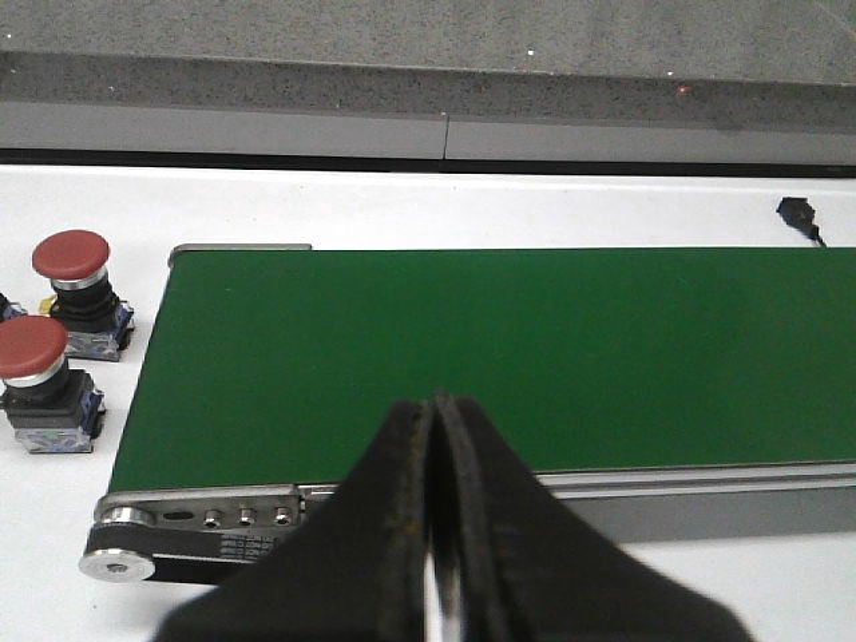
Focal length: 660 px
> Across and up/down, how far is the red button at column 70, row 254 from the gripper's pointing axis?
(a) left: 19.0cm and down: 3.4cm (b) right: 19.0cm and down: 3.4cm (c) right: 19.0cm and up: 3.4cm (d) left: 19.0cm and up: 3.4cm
a
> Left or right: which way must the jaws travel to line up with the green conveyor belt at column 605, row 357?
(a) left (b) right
b
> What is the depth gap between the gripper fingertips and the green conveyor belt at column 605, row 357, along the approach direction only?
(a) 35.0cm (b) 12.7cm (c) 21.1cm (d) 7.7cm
c
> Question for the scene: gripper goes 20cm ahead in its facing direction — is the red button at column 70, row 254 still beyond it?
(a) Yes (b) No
a
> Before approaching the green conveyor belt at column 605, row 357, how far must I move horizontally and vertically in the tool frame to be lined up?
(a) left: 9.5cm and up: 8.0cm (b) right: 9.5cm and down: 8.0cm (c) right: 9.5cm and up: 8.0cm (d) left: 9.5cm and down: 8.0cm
b
